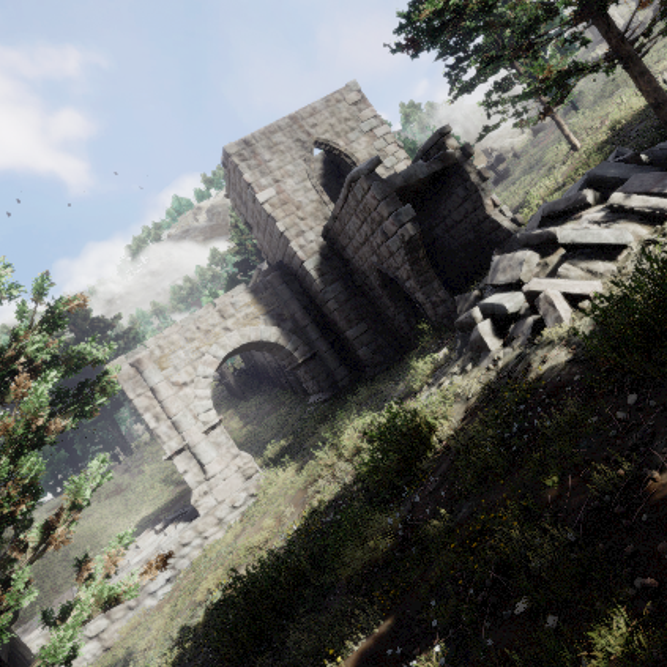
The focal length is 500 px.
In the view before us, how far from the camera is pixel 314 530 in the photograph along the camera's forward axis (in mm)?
9492

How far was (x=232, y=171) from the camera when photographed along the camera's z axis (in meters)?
18.3

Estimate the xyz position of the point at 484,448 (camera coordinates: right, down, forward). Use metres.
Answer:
(1.71, 1.27, 5.70)

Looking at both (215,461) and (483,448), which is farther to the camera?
(215,461)

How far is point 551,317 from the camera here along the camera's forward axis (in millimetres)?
7140

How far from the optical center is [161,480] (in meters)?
30.5

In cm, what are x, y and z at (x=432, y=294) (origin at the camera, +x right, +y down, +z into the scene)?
(270, -109, 1331)

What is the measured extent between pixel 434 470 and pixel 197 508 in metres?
13.2

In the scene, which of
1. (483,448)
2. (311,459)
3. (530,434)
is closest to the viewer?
(530,434)

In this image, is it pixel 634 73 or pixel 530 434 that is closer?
pixel 530 434

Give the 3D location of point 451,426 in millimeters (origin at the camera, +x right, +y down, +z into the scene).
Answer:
(1834, 1391, 7777)

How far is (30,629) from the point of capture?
18923 millimetres

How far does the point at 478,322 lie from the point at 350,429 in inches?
178

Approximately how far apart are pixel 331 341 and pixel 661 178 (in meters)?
13.9

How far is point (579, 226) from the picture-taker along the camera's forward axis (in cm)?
849

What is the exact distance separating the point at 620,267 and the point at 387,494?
16.4ft

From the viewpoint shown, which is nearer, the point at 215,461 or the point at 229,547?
the point at 229,547

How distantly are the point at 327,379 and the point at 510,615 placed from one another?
16360mm

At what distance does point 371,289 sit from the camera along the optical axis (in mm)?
16990

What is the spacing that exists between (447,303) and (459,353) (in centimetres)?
311

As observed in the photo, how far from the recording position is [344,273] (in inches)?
710

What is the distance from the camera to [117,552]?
7.39 meters

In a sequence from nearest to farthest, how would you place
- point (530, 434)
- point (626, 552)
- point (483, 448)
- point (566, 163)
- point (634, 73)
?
point (626, 552)
point (530, 434)
point (483, 448)
point (634, 73)
point (566, 163)
